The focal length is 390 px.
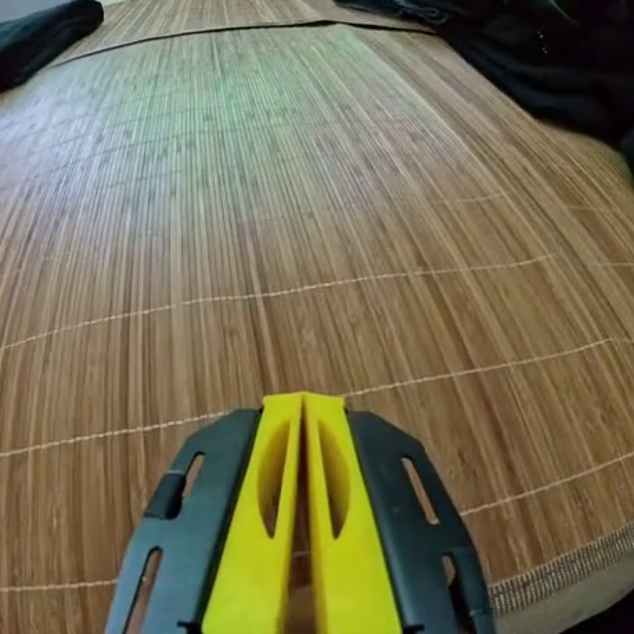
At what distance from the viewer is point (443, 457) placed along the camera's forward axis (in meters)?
0.182

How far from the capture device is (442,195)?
31.6cm

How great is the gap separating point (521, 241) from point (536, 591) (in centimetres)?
24.8

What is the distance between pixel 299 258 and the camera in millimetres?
260

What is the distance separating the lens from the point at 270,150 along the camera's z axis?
34.2cm

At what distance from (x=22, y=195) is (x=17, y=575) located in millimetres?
340

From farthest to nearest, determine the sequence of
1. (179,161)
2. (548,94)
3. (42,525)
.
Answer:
(548,94) > (179,161) > (42,525)

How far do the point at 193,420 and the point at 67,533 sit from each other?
0.088m

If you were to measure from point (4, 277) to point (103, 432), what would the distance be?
0.578 feet

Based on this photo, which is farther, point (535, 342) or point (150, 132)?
point (150, 132)

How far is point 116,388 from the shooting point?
0.641 feet

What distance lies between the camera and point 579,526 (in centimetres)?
15.9

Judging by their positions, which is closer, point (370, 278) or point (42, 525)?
point (42, 525)

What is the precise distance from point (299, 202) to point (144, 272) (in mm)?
124

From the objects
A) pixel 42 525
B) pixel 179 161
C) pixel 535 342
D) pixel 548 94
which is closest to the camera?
pixel 42 525

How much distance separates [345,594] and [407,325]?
0.605ft

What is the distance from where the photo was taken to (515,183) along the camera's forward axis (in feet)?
1.126

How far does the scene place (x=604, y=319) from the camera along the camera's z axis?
249 mm

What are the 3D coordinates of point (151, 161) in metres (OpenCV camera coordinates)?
(-0.146, -0.148, 0.331)

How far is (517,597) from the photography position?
0.140 m

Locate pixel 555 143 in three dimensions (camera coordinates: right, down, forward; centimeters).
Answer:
(29.0, -22.8, 42.0)

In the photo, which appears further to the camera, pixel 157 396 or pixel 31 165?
pixel 31 165

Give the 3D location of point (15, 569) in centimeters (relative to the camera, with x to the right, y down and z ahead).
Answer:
(-15.3, 11.7, 13.0)
